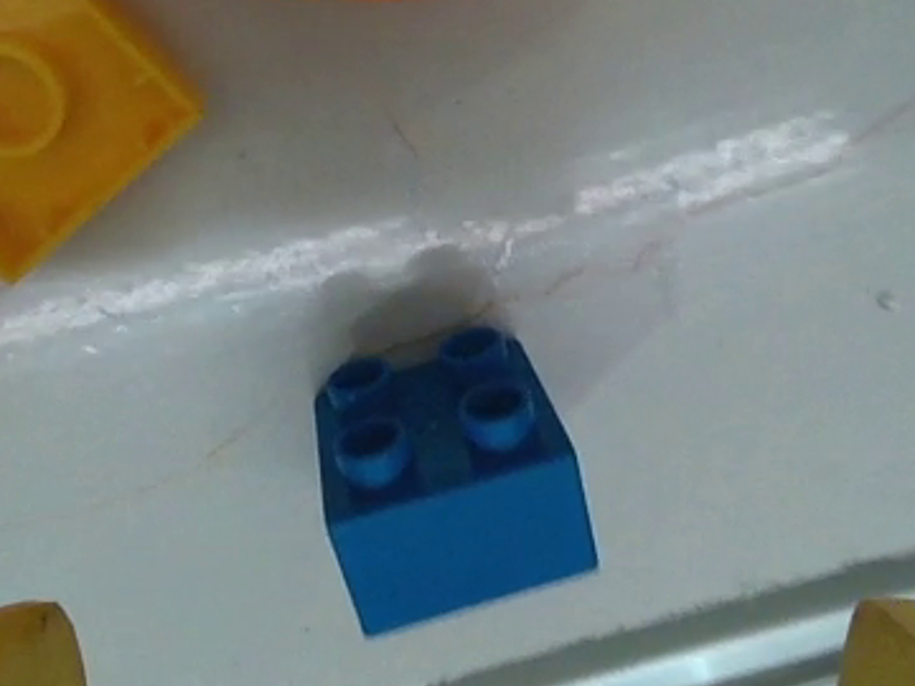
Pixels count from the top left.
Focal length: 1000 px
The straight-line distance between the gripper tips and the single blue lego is 2.9 cm.
